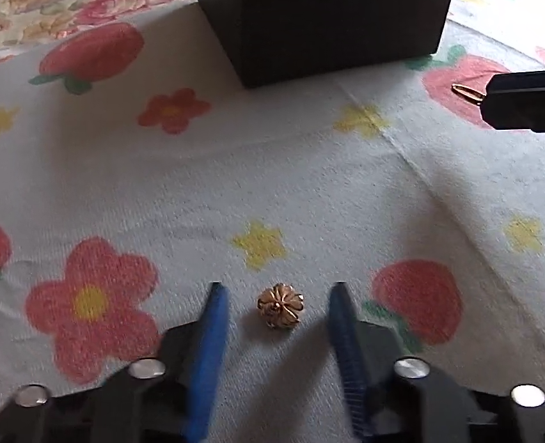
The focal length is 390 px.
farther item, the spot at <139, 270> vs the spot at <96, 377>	the spot at <139, 270>
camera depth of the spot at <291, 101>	18.9 cm
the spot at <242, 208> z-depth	15.3 cm
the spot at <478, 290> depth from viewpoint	13.1 cm
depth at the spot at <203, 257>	14.1 cm
